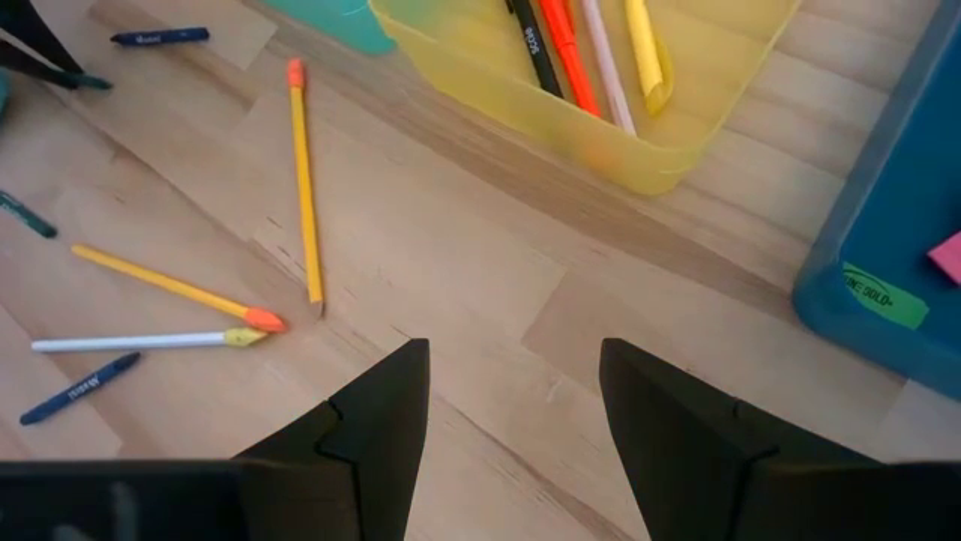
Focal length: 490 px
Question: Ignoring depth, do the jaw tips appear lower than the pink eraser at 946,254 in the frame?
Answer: Yes

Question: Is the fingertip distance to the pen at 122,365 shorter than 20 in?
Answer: Yes

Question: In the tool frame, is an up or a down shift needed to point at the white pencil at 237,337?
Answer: Down

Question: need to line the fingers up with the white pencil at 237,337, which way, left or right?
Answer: Left

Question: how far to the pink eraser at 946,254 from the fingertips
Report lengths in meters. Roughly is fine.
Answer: Approximately 0.22 m

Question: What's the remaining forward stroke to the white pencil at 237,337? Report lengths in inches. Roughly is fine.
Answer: Approximately 6 in

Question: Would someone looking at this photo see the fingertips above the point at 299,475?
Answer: Yes

